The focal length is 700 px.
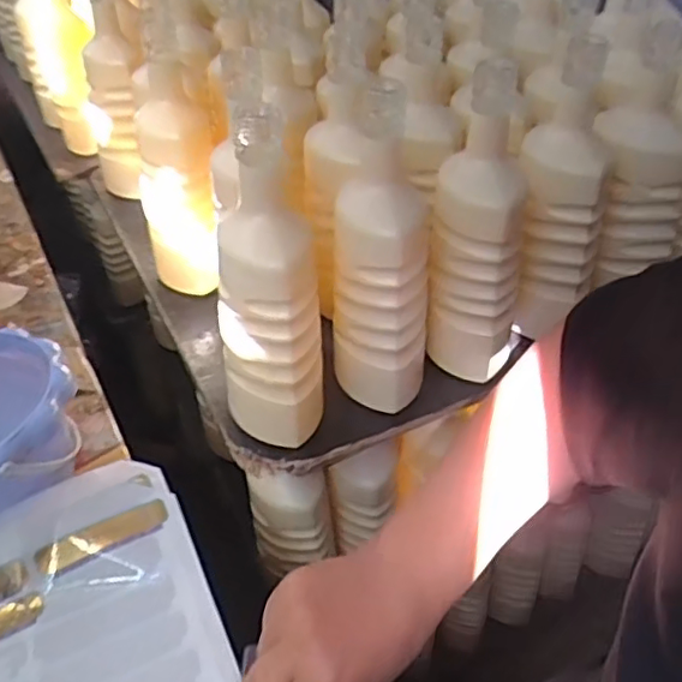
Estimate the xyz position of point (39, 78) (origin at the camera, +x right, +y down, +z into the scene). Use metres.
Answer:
(-0.437, -0.380, 1.019)

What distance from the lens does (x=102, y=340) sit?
3.945ft

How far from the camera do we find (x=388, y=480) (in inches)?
25.08

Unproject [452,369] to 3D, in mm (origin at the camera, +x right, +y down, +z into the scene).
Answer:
(96, 24, 607)

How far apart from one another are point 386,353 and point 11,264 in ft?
1.688

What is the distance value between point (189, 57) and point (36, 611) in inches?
21.67

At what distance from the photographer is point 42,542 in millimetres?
497

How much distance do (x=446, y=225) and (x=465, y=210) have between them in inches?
0.81

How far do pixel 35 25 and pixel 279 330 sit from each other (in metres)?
0.745

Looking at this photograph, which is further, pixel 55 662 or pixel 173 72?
pixel 173 72

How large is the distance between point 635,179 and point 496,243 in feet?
0.527

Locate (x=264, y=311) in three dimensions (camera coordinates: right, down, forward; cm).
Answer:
(-5.1, -2.0, 47.2)

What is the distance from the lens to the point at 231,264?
1.525 ft

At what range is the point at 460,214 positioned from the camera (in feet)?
1.666

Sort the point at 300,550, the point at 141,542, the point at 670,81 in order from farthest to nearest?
the point at 300,550, the point at 670,81, the point at 141,542

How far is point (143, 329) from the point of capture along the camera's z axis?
121.0 centimetres

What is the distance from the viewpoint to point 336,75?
54.8 cm

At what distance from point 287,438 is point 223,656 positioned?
0.163 metres

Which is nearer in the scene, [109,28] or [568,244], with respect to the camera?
[568,244]

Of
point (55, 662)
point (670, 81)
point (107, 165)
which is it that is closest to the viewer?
point (55, 662)

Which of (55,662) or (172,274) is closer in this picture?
(55,662)

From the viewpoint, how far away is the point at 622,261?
628 millimetres

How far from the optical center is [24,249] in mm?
846
